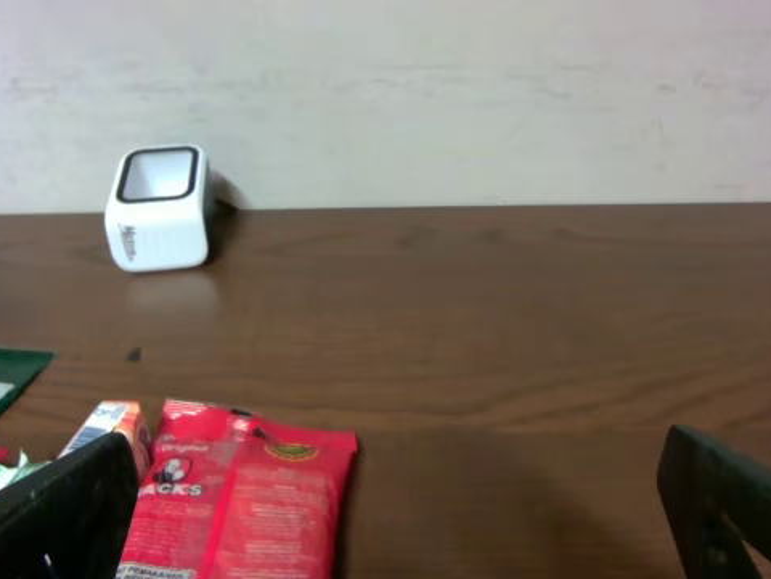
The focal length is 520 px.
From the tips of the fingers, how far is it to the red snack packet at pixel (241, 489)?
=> 172 millimetres
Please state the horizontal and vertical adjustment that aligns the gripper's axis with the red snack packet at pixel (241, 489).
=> 69 millimetres to the left / 115 millimetres down
